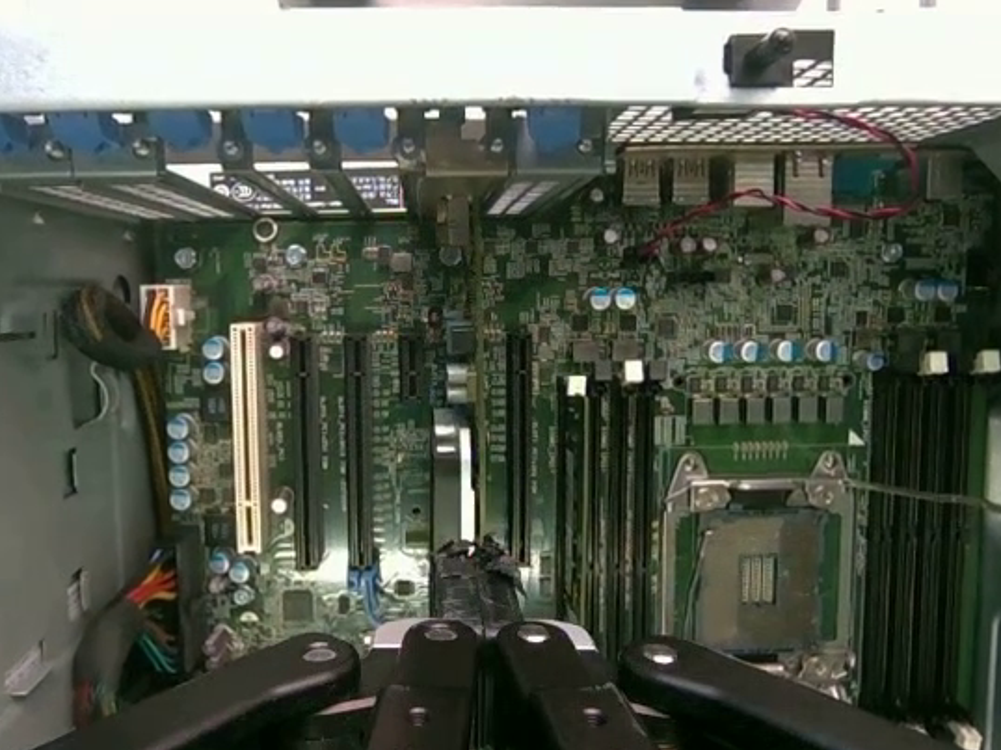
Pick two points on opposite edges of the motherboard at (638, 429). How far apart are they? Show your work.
Real span ≈ 31.1 cm
Edge pixels: (166, 406), (965, 445)
Span in the image = √((965 − 166)² + (445 − 406)²) = 800 px
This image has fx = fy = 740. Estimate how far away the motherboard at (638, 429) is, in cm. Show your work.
Depth = focal length × real span / span in the image = 740 × 31.1 / 800 = 28.8 cm
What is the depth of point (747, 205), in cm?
25.2
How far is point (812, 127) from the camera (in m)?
0.218
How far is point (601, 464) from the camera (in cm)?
28.4
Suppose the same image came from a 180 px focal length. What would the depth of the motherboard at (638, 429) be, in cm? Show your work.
Depth = focal length × real span / span in the image = 180 × 31.1 / 800 = 7.0 cm
